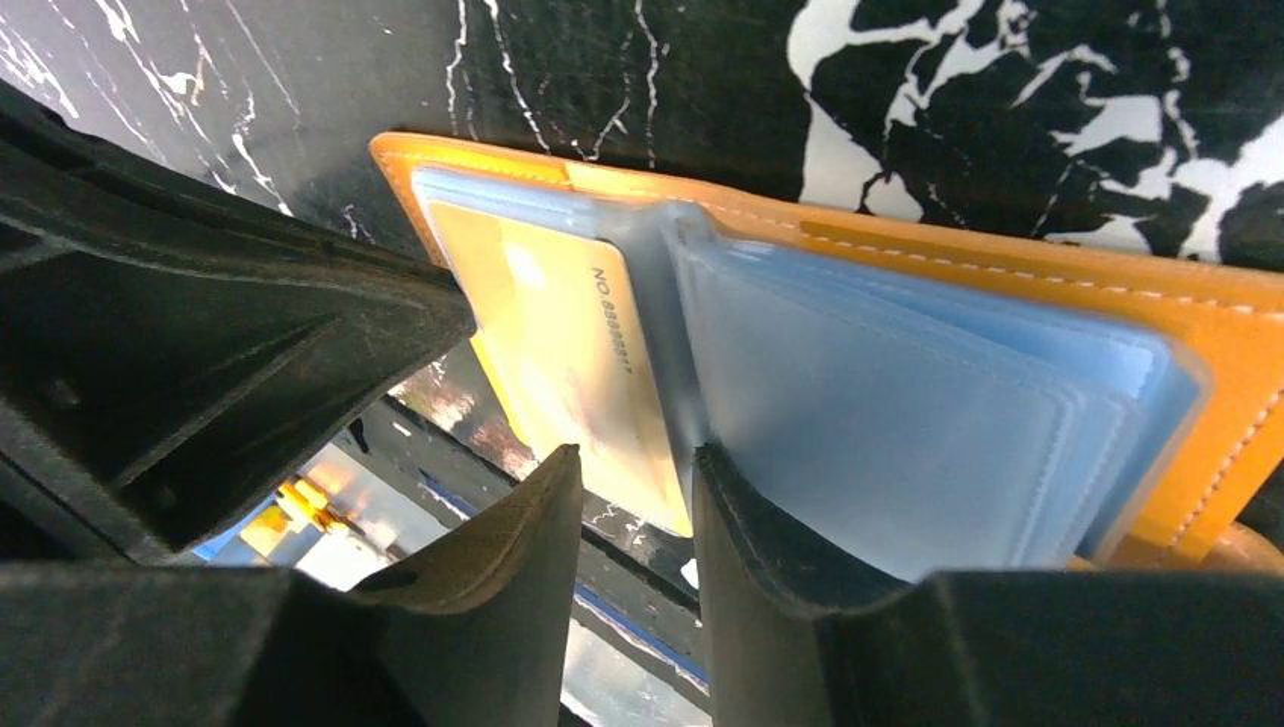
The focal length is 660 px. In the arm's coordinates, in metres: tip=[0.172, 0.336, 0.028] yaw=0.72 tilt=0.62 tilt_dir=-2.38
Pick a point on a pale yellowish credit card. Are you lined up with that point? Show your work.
Pale yellowish credit card: at (559, 344)
Going straight down, the gripper lands at: (639, 449)
Gap right in the picture ≈ -0.023 m
Gap up in the picture ≈ 0.020 m
Picture right, in the arm's axes = (cos(yaw), sin(yaw)) = (cos(0.72), sin(0.72)) = (0.752, 0.659)
Picture up, in the arm's axes = (-sin(yaw), cos(yaw)) = (-0.659, 0.752)
Move = gap right × picture right + gap up × picture up = -0.023 × (0.752, 0.659) + 0.020 × (-0.659, 0.752) = (-0.030, 0.000) m
Target = tip + move = (0.172, 0.336) + (-0.030, 0.000) = (0.142, 0.336) m
Length of the move = √((-0.030)² + 0.000²) = 0.030 m
Lined up (within 0.02 m)? 0.030 ≥ 0.02, so no
